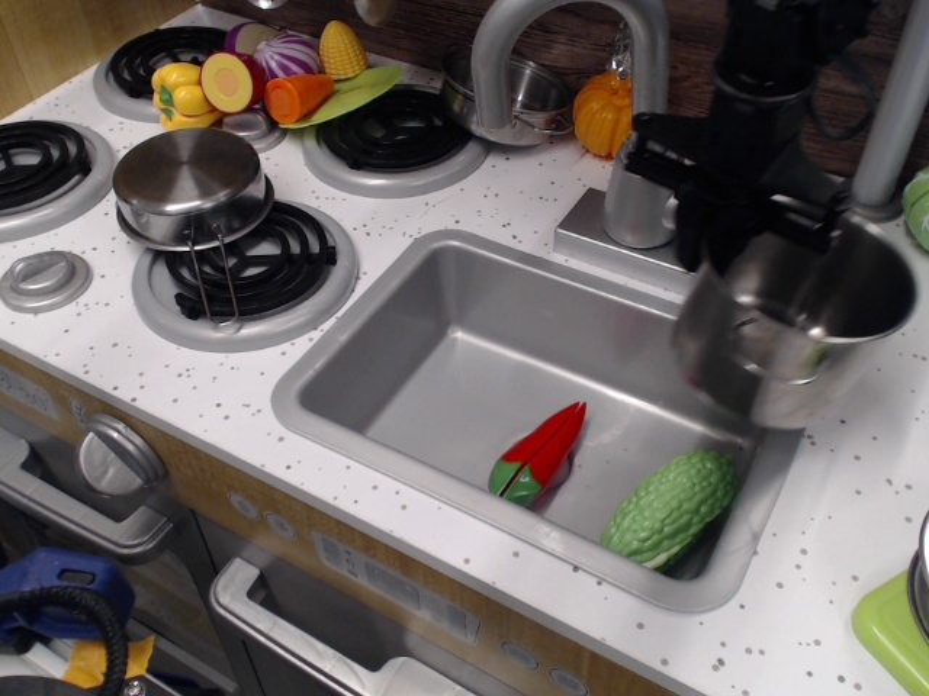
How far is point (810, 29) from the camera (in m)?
0.325
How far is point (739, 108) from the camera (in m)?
0.355
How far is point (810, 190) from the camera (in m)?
0.371
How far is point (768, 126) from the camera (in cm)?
35.3
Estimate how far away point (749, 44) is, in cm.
33.5
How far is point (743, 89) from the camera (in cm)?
34.2
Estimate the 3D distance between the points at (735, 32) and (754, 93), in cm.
2.4
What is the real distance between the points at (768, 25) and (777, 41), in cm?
0.7
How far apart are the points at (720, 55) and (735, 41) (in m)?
0.016
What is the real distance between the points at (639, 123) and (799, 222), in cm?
8.3
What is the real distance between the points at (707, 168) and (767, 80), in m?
0.053
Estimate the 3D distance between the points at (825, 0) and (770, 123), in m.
0.056
